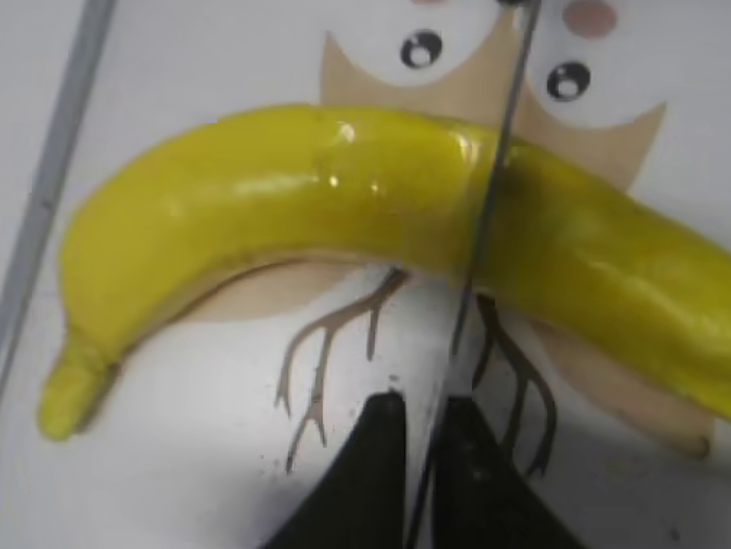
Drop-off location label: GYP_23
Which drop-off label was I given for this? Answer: The drop-off label is GYP_23.
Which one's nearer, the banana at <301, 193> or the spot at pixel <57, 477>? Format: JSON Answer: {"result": "banana at <301, 193>"}
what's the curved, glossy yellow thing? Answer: a banana, possibly a toy
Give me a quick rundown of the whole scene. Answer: A shiny yellow banana lies across a white surface printed with a tan and brown cartoon that has eyes and branch-like shapes. Black gripper jaws come in from the bottom, and a thin dark strip runs up from them across the view. A grey edge or bar runs along the left side.
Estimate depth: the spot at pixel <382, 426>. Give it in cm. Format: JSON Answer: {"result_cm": 10.6}
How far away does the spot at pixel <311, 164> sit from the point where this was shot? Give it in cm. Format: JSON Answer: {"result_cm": 14.3}
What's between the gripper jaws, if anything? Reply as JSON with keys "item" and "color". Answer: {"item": "thin straight strip", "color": "dark grey"}
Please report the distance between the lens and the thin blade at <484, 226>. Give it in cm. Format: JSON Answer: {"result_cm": 14.1}
